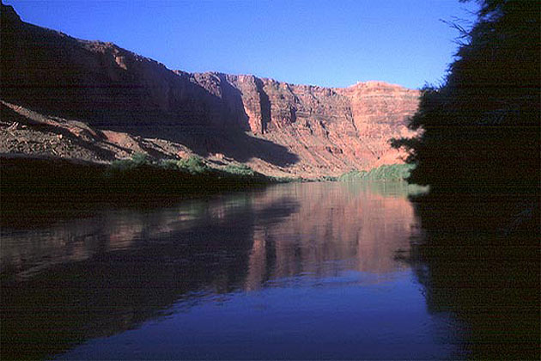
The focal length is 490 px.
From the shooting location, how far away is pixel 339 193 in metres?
33.5

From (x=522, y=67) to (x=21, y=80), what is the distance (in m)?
58.2

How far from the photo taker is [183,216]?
15.6 metres

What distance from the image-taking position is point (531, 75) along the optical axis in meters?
8.68

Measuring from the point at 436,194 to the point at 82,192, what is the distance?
62.5 ft

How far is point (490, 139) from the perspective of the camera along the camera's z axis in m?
11.4

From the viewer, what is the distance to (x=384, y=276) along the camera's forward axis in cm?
639

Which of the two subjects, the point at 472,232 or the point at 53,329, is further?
the point at 472,232

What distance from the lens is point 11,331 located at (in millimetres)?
4391

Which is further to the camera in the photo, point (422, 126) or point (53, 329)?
point (422, 126)

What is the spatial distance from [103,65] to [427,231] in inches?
2940

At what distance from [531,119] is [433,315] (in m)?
5.81

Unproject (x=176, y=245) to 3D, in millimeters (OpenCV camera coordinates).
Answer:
(-1800, 1241, 9383)

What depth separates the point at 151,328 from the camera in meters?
4.37

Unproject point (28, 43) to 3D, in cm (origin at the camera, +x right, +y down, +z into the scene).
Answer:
(-2949, -1671, 5981)

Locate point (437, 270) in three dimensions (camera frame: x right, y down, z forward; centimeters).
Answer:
(229, 123, 671)

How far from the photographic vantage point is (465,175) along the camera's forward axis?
17.1 meters

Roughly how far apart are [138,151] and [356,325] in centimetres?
4976

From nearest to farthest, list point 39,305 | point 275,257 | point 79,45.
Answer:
point 39,305 < point 275,257 < point 79,45

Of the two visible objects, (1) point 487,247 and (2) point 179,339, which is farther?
(1) point 487,247

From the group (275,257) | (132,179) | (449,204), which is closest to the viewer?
(275,257)

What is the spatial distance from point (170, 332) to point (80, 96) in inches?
2643

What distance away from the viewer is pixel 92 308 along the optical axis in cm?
507
